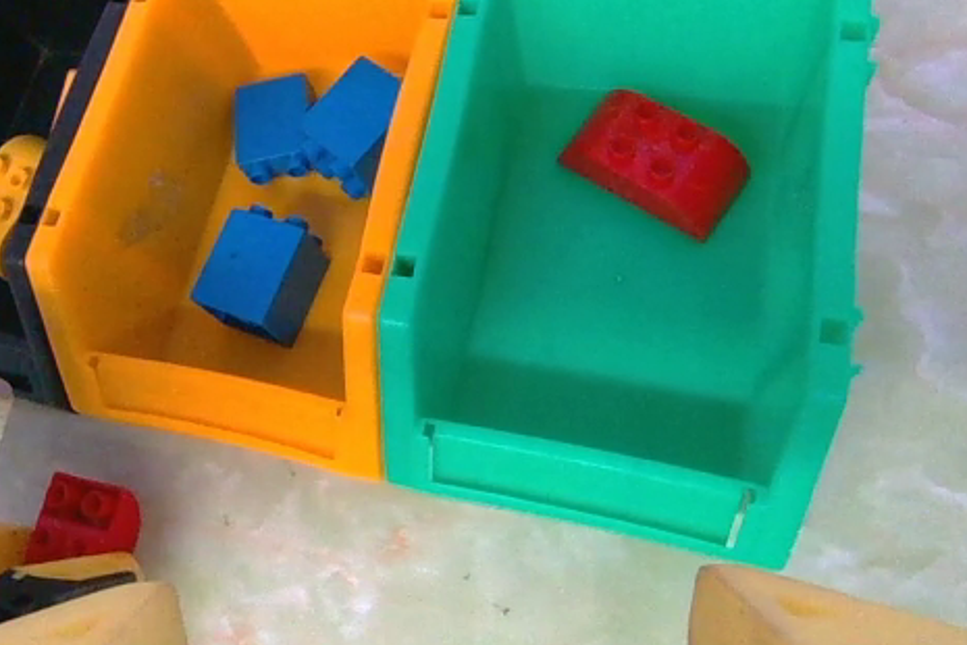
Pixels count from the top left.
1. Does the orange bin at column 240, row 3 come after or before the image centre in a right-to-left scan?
After
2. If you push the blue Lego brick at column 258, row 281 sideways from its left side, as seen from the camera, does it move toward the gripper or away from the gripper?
Toward the gripper
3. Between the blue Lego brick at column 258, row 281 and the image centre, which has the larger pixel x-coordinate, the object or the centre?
The centre
